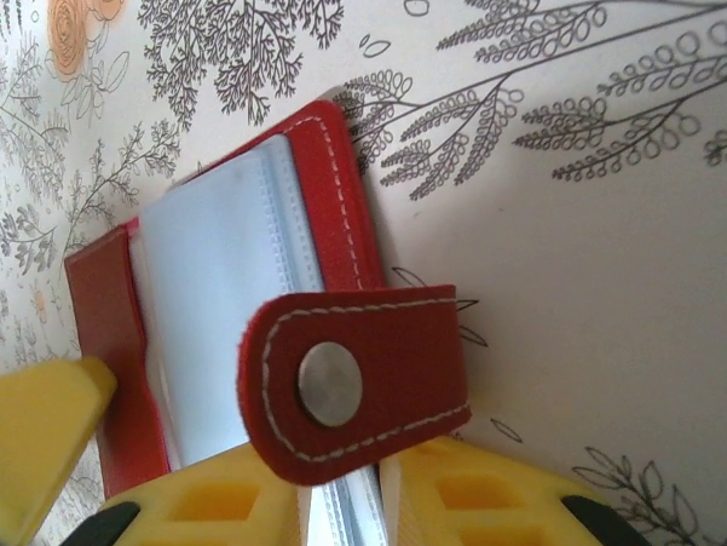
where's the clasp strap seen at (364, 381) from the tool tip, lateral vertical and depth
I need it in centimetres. right: 0 cm, up: 3 cm, back: 2 cm
